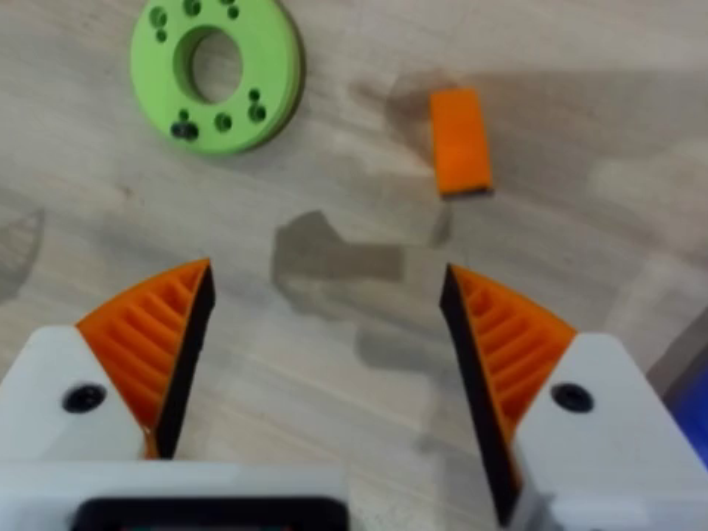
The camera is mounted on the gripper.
Q: What's the camera depth reading for the spot at pixel (36,503)? (Unit: inches)
A: 3.6 inches
Q: Figure out the depth difference between the spot at pixel (692,241) and the closer spot at pixel (512,484)
(Unit: inches)
A: 6.7 inches
Q: What depth would a depth sensor at the camera report for the spot at pixel (601,233)? (Unit: inches)
A: 11.4 inches
Q: Where along the depth axis is the spot at pixel (292,304), counting from the camera? (Unit: inches)
A: 12.5 inches
Q: is the spot at pixel (65,396) more distant from the lens than the spot at pixel (142,230)
(Y/N)
A: N
Q: From the spot at pixel (292,304), how far is the spot at pixel (692,241)? (Unit: inches)
A: 8.4 inches
Q: Judging from the image, how far is the spot at pixel (65,396) from the spot at pixel (601,233)? (Unit: inches)
A: 10.3 inches
